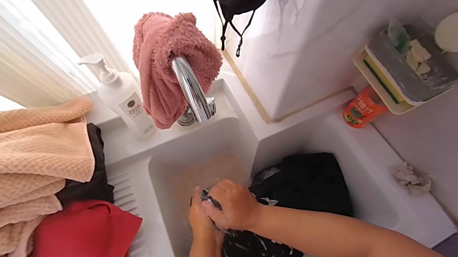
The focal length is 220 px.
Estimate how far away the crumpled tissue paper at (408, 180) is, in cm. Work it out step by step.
Edge pixels: (390, 168), (429, 191)
Real span ≈ 9.7 cm
Apparent span = √((429 - 390)² + (191 - 168)²) = 45 px
Distance from the camera = focal length × real span / apparent span = 220 × 9.7 / 45 = 47.4 cm
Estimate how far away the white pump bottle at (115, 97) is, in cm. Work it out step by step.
Edge pixels: (91, 54), (151, 134)
Real span ≈ 19.7 cm
Apparent span = √((151 - 91)² + (134 - 54)²) = 100 px
Distance from the camera = focal length × real span / apparent span = 220 × 19.7 / 100 = 43.3 cm
